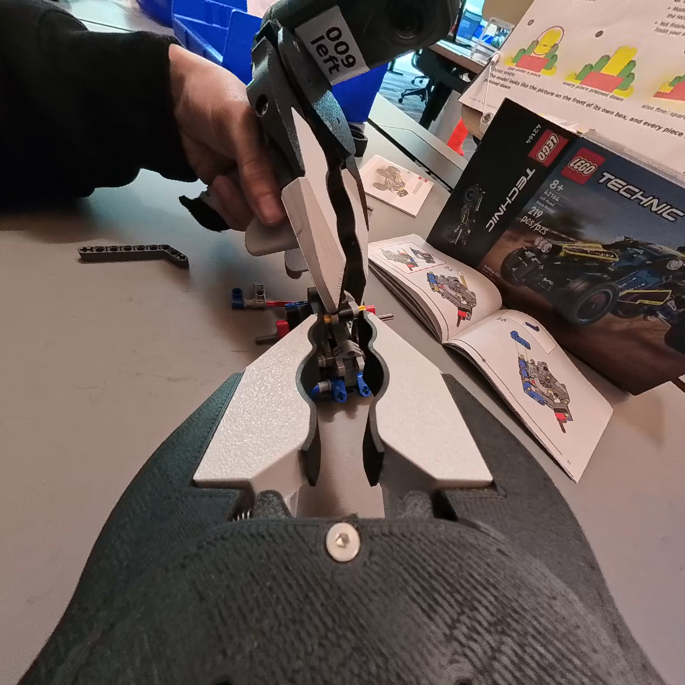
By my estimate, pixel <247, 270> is 0.238 m from the camera.
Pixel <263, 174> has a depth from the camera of 0.153 m.
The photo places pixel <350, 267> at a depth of 0.164 m.
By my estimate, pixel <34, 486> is 0.125 m from the camera.
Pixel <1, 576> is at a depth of 0.108 m.
